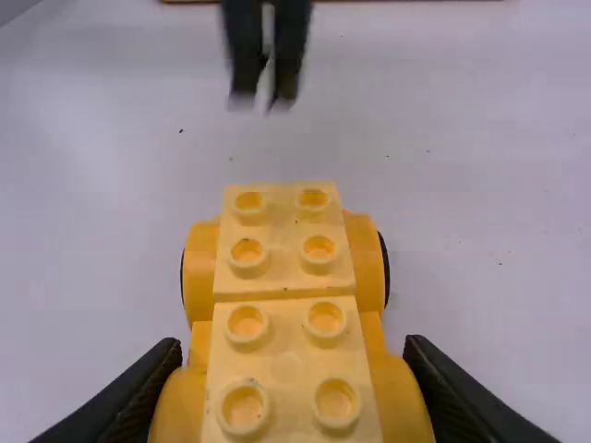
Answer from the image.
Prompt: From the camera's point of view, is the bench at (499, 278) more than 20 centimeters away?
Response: no

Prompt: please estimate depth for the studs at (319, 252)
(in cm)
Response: approximately 8.5 centimeters

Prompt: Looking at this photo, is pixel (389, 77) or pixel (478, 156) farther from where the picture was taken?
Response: pixel (389, 77)

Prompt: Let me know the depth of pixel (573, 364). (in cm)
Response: approximately 11.0 centimeters

